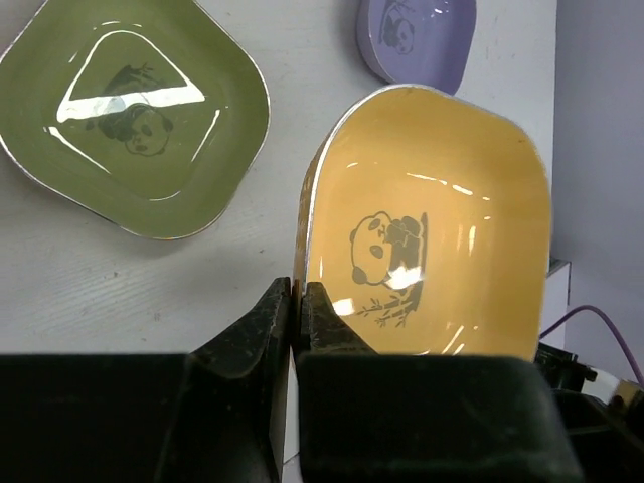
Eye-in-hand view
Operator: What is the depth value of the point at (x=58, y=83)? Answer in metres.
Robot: 0.228 metres
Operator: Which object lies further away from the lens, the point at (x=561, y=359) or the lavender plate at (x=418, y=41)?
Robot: the point at (x=561, y=359)
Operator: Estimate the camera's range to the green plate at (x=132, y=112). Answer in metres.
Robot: 0.261 metres
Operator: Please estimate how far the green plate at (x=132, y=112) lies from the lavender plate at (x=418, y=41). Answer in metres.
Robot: 0.300 metres
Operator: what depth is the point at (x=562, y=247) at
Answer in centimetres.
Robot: 73.6 centimetres
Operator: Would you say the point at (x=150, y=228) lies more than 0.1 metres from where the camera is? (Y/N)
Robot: Y
